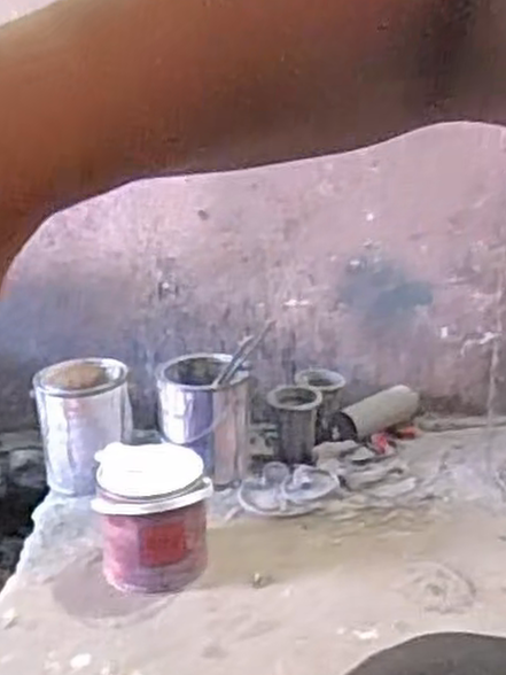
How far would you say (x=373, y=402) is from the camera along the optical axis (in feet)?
5.689

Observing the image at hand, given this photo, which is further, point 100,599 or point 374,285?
point 374,285

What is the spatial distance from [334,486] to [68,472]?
1.519ft

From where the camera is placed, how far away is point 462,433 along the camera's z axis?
1.724m

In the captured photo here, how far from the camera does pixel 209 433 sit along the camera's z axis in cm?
148.8

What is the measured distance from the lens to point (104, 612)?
3.967 feet

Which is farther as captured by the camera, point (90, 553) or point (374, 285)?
point (374, 285)

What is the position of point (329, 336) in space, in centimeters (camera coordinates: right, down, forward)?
(15.2, -0.1, 170.5)

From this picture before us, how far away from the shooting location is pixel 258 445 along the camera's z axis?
1.740m

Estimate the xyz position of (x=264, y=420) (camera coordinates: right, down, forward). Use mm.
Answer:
(23, 169, 1755)

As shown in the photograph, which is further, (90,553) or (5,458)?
(5,458)

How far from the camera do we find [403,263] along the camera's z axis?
5.447 feet

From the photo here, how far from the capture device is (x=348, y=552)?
133.6cm

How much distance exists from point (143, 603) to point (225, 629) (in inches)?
5.25

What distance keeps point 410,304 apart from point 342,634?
738 millimetres

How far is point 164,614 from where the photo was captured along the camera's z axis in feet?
3.912

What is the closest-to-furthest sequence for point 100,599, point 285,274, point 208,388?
point 100,599
point 208,388
point 285,274

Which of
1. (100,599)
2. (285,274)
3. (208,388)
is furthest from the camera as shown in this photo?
(285,274)

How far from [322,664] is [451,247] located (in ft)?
2.802

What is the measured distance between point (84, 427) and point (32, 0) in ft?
2.629

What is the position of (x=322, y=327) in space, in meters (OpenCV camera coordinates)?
(0.138, -0.019, 1.699)

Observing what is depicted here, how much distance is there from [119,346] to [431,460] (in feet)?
2.087

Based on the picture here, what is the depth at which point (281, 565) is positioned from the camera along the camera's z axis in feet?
4.295
